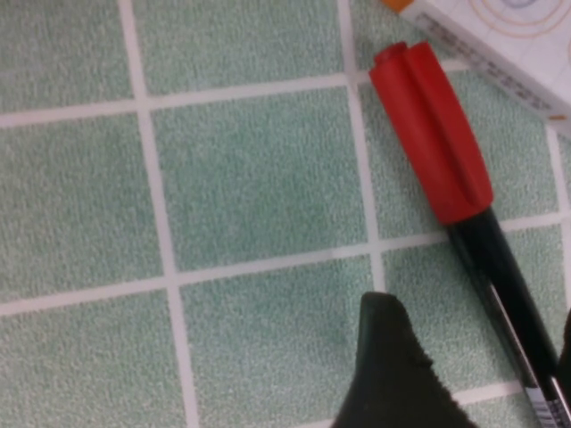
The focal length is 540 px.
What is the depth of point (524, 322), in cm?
11.7
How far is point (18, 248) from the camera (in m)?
0.107
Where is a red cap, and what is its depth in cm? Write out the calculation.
Position in the image: (415, 91)
Opposite edges: (393, 45), (473, 215)
Size in pixels = sqrt((473 - 393)^2 + (215 - 45)^2) = 188 px
Actual size: about 3.9 cm
Depth = focal length * actual size / size in pixels = 540 * 3.9 / 188 = 11.2 cm
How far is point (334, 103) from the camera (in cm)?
11.4
